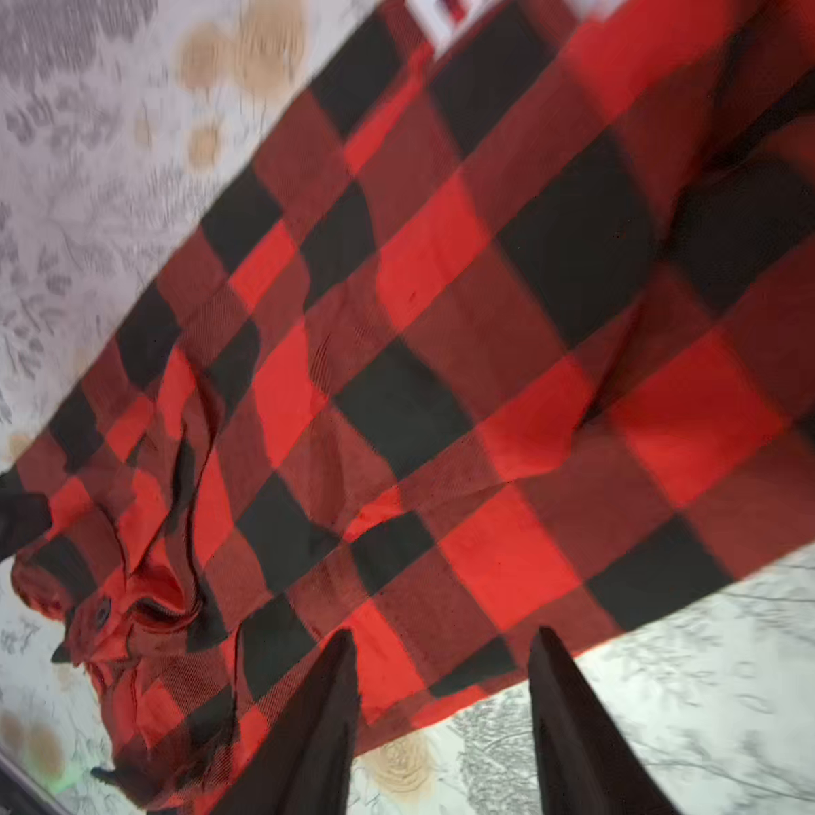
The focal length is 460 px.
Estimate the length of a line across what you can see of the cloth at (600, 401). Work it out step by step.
Physical span ≈ 19.7 cm
Edge pixels: (442, 57), (692, 600)
Apparent span = √((692 - 442)² + (600 - 57)²) = 598 px
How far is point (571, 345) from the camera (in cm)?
13.9
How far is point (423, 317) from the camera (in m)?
0.15
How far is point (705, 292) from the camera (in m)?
0.14
